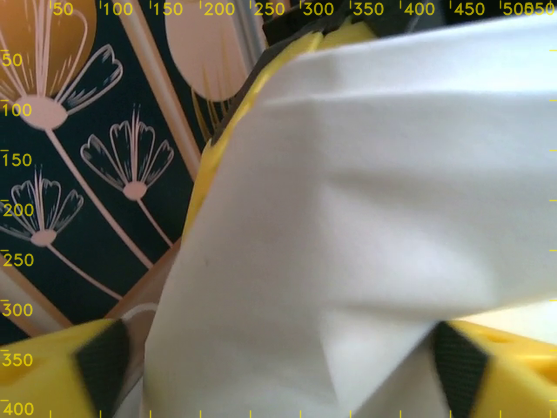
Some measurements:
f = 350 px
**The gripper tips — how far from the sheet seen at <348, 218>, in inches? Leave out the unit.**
1.7

